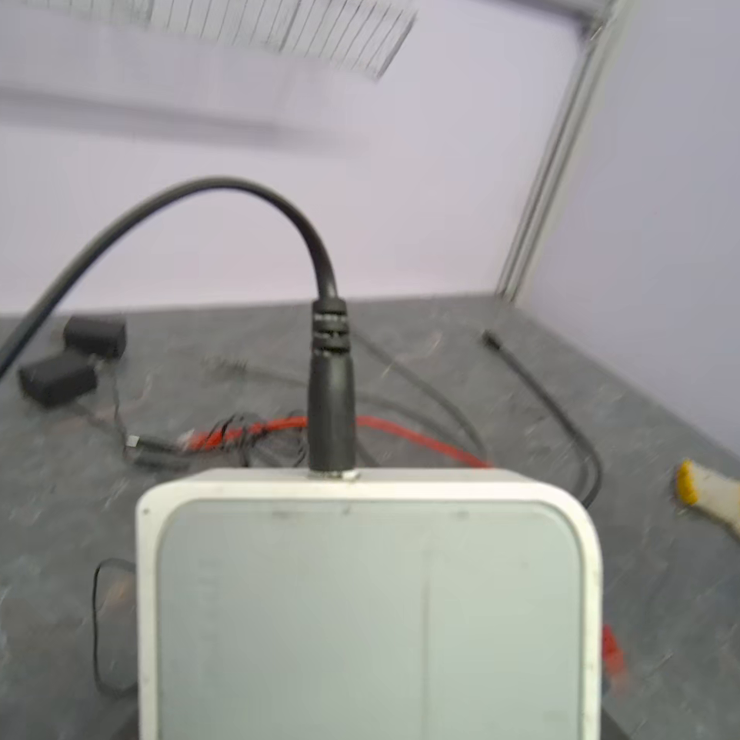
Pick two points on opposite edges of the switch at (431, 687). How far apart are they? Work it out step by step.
Actual size: about 6.9 cm
Edges: (138, 687), (601, 687)
Size in the image = 601 - 138 = 463 px
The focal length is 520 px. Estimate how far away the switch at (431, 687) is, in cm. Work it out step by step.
Distance from the camera = focal length * actual size / size in the image = 520 * 6.9 / 463 = 7.7 cm
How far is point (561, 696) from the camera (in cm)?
7.7
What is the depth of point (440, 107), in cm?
69.4
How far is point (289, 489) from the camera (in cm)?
7.7
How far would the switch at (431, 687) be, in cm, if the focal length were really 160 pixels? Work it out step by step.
Distance from the camera = focal length * actual size / size in the image = 160 * 6.9 / 463 = 2.4 cm
